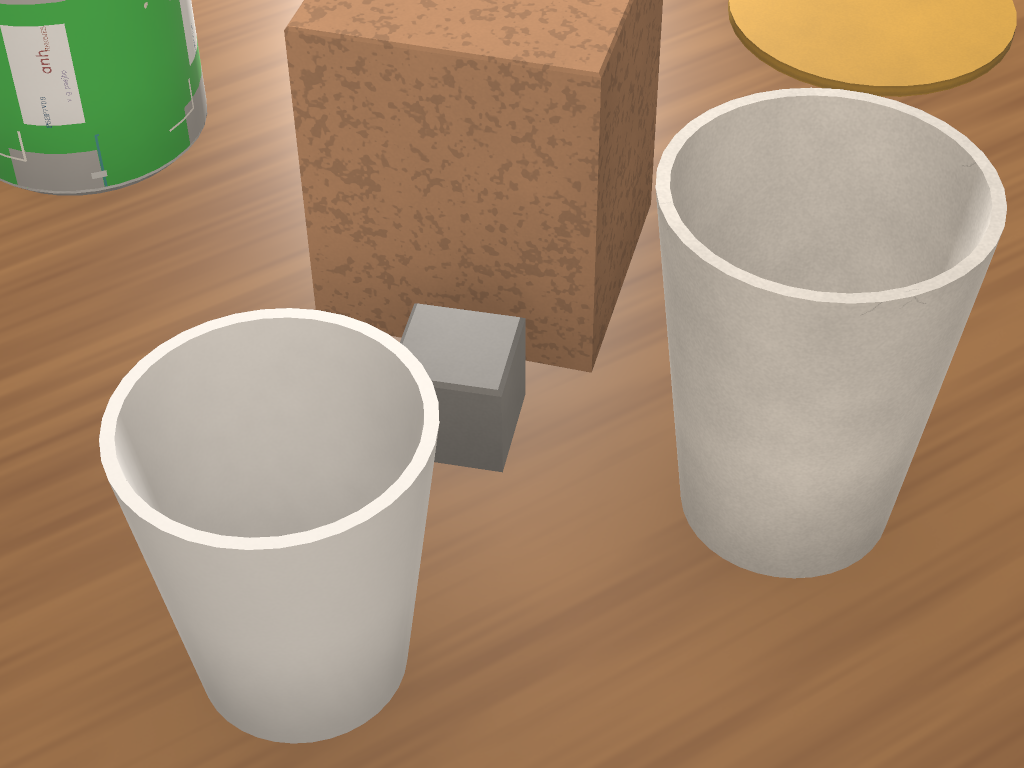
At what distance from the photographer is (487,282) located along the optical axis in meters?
0.461

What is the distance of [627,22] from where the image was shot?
42.8 centimetres

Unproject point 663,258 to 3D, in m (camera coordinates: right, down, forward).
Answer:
(0.032, -0.027, 0.380)

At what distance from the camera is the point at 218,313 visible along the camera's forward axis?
0.492 m

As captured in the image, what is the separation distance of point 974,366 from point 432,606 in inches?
6.44

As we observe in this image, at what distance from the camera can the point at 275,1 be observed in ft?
1.990

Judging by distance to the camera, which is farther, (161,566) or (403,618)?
(403,618)

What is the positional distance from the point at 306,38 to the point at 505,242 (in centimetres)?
7.1

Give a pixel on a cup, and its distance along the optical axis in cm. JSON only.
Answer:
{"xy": [272, 468], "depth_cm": 39.9}

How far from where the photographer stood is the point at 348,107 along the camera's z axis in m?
0.434

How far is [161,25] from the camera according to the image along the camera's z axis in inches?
19.94

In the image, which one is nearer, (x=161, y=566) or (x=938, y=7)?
(x=161, y=566)

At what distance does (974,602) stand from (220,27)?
32.1 cm

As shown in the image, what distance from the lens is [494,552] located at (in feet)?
1.409

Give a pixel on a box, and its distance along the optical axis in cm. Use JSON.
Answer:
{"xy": [476, 158], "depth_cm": 43.4}

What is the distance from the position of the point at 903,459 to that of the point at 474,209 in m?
0.123

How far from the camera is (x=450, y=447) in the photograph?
44.4cm

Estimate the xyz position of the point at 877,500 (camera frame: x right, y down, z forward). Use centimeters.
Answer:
(8.4, 2.7, 40.8)
